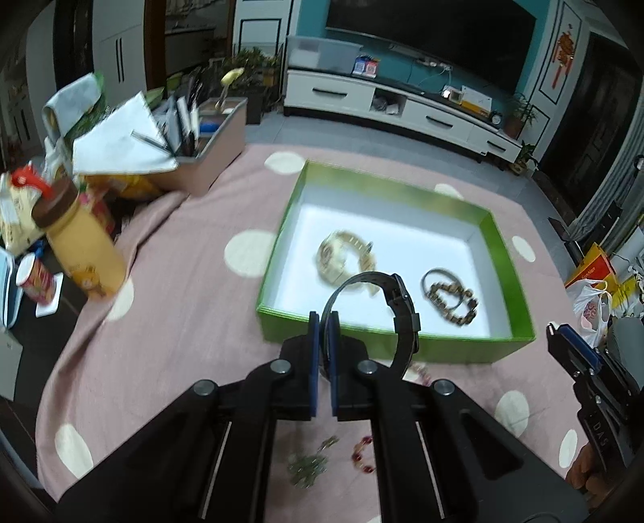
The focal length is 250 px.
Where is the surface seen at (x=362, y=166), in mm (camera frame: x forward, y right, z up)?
(437, 75, 165)

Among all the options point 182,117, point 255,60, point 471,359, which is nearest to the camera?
point 471,359

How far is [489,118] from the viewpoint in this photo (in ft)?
5.00

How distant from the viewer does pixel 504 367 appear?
227 millimetres

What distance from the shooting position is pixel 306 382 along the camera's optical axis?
74mm

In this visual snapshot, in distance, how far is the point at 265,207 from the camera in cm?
33.6

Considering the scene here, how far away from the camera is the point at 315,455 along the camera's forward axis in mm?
159

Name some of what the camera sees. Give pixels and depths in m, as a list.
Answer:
- black strap watch (397,307): 0.133 m

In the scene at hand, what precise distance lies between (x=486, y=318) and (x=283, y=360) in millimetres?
299

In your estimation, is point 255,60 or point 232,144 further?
point 255,60

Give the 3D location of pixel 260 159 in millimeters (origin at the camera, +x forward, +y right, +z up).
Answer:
(411, -110, 171)

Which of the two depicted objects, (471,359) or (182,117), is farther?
(182,117)

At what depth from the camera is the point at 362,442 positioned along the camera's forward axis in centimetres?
17.1

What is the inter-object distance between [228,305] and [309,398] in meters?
0.19

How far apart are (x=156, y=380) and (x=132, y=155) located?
0.29 metres

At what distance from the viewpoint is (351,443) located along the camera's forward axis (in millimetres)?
170

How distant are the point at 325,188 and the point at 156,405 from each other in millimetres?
320

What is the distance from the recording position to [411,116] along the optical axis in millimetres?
1509
